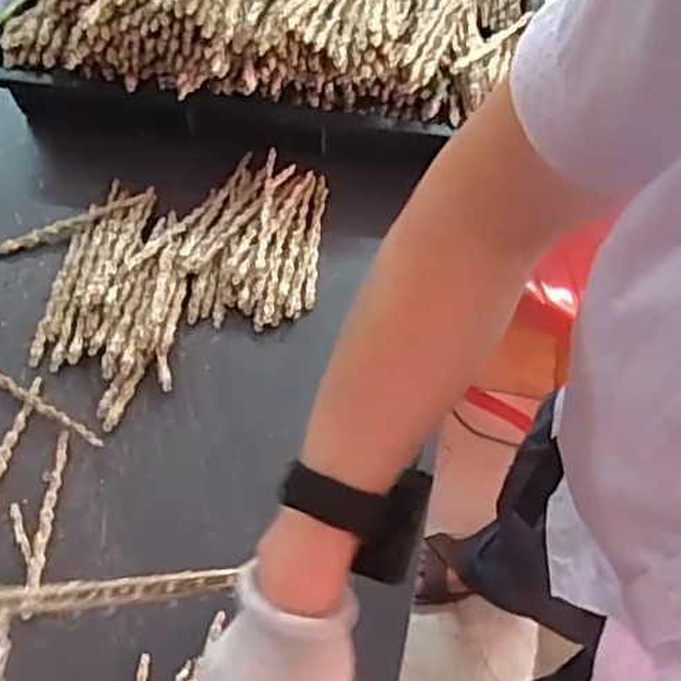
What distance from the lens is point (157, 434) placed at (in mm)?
709

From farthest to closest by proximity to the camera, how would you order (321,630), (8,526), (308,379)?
(308,379) > (8,526) > (321,630)

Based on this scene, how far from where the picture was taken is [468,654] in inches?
51.91

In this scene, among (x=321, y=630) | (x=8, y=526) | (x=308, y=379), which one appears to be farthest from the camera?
(x=308, y=379)

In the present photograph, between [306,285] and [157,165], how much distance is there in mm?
215

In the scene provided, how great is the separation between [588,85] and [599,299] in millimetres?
90

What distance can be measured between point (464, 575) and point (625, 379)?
101.2 cm

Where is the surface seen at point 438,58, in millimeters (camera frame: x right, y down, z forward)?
(96, -279, 783)

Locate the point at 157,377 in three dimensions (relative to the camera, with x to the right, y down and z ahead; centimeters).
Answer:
(-17.1, 3.5, 72.6)

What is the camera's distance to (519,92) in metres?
0.358

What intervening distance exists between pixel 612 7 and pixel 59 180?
0.667 m

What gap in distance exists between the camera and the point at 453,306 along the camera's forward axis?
0.417 m

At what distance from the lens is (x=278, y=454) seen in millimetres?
704

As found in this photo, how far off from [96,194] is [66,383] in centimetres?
23.0

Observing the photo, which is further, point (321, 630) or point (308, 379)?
point (308, 379)

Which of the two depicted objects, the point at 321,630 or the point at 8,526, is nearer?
the point at 321,630

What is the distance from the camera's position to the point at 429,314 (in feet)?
1.359

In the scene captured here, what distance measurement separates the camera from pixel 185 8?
0.736 m

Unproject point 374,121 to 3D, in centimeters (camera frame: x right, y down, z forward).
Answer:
(3.5, -22.7, 82.0)

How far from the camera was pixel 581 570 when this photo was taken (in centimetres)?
55.2

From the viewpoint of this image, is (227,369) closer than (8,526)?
No

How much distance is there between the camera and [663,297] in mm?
295

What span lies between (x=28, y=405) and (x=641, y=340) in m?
0.564
